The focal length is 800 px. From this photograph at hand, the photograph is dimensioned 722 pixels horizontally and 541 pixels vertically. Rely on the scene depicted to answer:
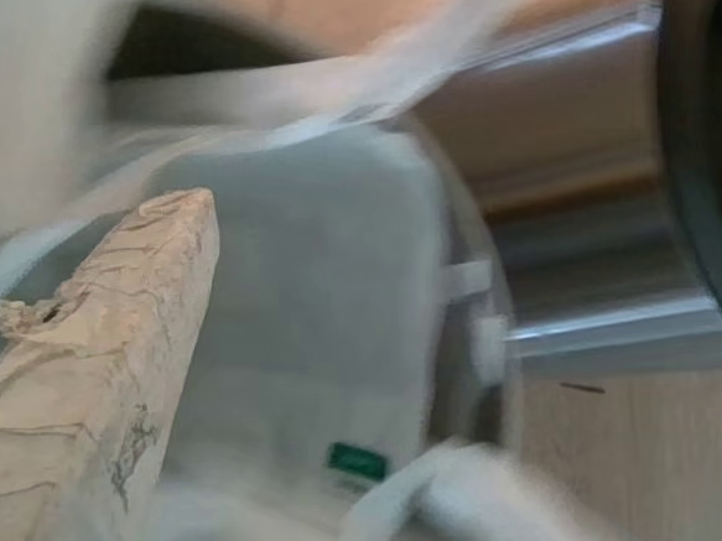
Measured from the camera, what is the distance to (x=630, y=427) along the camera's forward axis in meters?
0.75

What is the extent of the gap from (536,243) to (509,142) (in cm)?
4.6

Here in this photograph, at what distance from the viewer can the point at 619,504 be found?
728mm

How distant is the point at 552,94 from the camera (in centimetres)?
33.2

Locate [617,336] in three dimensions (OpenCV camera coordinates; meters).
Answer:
(0.117, 0.030, 0.354)

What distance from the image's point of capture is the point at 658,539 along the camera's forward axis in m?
0.75

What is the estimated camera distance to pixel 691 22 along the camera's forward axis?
299mm

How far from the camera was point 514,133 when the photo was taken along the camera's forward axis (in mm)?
345

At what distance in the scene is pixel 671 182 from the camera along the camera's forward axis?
0.29 metres

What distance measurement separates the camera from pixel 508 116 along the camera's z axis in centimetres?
35.1

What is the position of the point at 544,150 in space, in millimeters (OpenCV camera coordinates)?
(78, -51, 330)

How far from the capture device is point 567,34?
34.1 centimetres

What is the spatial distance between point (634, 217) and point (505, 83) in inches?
3.85

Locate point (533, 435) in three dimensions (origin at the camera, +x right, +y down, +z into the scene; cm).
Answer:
(15.0, 14.2, 67.9)

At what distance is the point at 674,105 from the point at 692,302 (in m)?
0.08
